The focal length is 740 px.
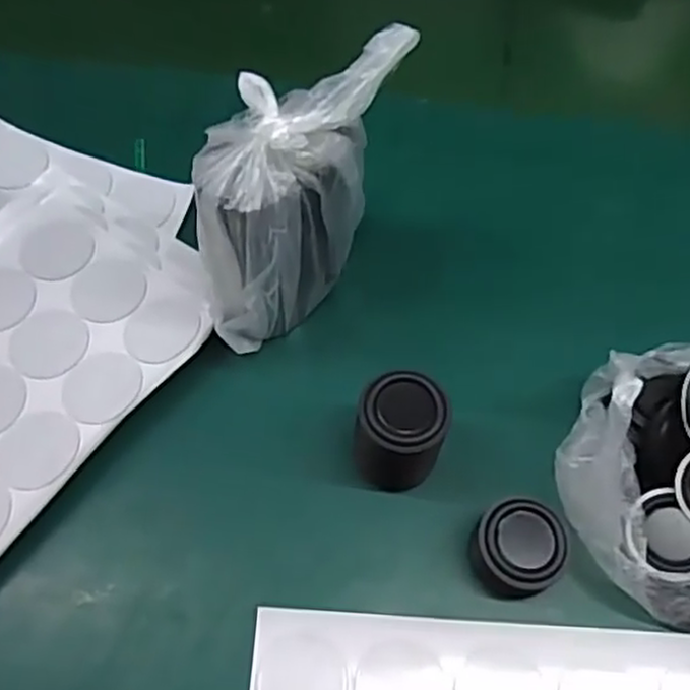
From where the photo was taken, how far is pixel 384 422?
0.315 metres

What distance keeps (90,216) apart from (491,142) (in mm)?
246

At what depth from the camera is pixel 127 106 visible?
476mm

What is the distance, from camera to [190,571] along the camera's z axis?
0.338 meters

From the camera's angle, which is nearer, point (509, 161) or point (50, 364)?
point (50, 364)

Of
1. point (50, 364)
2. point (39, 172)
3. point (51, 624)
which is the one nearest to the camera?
point (51, 624)

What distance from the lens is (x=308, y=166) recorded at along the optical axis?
307mm

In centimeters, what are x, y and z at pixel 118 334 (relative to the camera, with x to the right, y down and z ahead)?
(-11.8, -0.5, 38.3)

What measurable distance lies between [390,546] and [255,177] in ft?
0.581

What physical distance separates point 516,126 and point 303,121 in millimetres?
217

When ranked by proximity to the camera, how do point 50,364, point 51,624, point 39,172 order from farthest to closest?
1. point 39,172
2. point 50,364
3. point 51,624

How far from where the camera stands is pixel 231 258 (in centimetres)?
32.0

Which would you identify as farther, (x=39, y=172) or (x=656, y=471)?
(x=39, y=172)

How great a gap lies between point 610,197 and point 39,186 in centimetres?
33.8

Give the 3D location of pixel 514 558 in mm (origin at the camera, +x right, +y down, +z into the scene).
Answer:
(71, 90, 316)

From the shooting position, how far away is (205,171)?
307 millimetres

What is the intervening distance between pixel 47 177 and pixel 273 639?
0.287m

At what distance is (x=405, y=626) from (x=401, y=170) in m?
0.257

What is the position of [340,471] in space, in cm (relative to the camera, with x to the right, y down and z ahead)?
(-0.2, 6.0, 35.8)

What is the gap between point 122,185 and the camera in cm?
43.3

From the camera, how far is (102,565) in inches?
13.19

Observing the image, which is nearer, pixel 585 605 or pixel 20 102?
pixel 585 605

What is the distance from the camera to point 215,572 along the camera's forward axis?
0.337 meters
